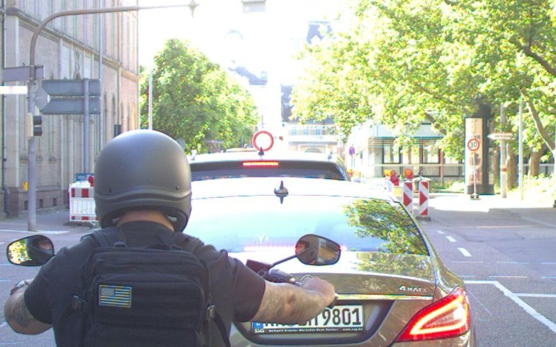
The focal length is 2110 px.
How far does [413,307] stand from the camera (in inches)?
385

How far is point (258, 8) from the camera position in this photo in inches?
2043

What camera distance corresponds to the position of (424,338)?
9731 mm

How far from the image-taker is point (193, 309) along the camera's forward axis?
5068mm

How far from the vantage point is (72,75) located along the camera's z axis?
64954 mm

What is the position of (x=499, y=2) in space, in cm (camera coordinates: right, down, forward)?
(732, -562, 6963)

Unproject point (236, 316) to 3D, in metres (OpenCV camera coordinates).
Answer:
(-0.10, 0.36, 5.35)

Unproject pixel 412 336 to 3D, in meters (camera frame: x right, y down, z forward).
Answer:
(0.63, 0.75, 9.79)

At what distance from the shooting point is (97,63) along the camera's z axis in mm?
75937

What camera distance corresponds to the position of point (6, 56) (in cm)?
5811

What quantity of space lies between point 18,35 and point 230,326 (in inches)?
2196

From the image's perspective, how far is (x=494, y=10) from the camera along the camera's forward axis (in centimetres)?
7007

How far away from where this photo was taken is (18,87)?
171ft
